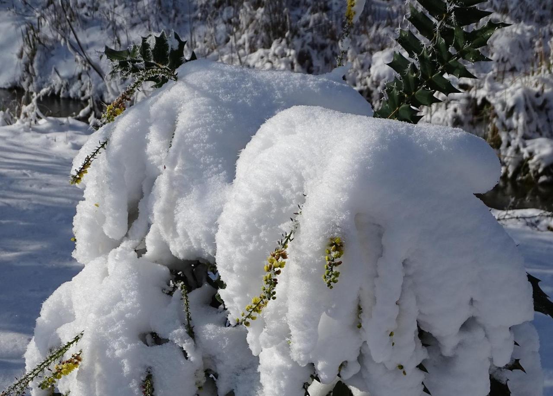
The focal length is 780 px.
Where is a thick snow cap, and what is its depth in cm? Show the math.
Position in the image: (186, 155)
Edges: (76, 248), (332, 75)
Size in the image = sqrt((332 - 76)^2 + (248 - 75)^2) = 309 px
True size ≈ 48.9 cm
Distance = focal length * true size / size in the image = 780 * 48.9 / 309 = 123.4 cm
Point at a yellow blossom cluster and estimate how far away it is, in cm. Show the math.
Position in the image: (332, 261)
Edges: (328, 287), (337, 237)
Size in the image = sqrt((337 - 328)^2 + (287 - 237)^2) = 51 px
True size ≈ 6.4 cm
Distance = focal length * true size / size in the image = 780 * 6.4 / 51 = 97.9 cm
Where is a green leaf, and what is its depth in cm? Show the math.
Position in the image: (468, 15)
Edges: (453, 17), (491, 13)
Size in the image = sqrt((491 - 453)^2 + (17 - 13)^2) = 38 px
True size ≈ 6.5 cm
Distance = focal length * true size / size in the image = 780 * 6.5 / 38 = 133.4 cm
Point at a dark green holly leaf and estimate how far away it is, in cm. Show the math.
Position in the image: (484, 33)
Edges: (470, 43), (507, 23)
Size in the image = sqrt((507 - 470)^2 + (43 - 23)^2) = 42 px
True size ≈ 6.9 cm
Distance = focal length * true size / size in the image = 780 * 6.9 / 42 = 128.1 cm
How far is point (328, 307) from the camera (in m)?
0.99
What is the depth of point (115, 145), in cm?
124.0
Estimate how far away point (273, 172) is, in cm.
102.7
